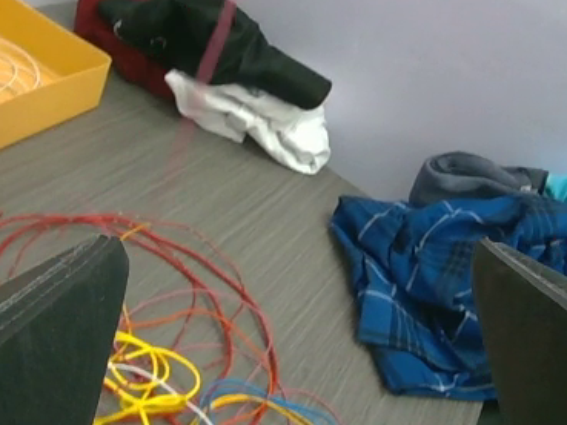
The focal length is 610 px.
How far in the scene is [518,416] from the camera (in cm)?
11.9

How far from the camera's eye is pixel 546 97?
64.4 cm

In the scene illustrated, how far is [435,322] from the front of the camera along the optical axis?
0.58m

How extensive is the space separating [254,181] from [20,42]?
0.31m

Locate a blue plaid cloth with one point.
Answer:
(464,272)

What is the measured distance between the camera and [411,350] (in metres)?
0.54

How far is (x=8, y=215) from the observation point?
1.675 ft

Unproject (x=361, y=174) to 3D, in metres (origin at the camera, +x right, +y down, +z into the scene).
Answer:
(0.104, -0.051, 0.791)

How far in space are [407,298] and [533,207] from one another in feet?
0.49

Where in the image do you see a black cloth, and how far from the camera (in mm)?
(218, 42), 625 mm

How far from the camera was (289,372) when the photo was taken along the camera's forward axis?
501mm

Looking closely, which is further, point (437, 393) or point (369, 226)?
point (369, 226)

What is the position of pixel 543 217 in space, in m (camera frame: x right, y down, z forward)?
(0.245, 0.004, 0.556)

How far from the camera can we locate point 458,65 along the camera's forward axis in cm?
67.8

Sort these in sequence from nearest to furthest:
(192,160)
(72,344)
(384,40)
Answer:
1. (72,344)
2. (192,160)
3. (384,40)

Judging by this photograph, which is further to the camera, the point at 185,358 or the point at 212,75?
the point at 212,75

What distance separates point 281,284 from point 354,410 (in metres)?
0.14

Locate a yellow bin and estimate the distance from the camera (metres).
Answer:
(34, 111), 0.571 metres

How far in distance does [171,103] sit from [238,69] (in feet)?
0.42

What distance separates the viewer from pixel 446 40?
67.5 centimetres
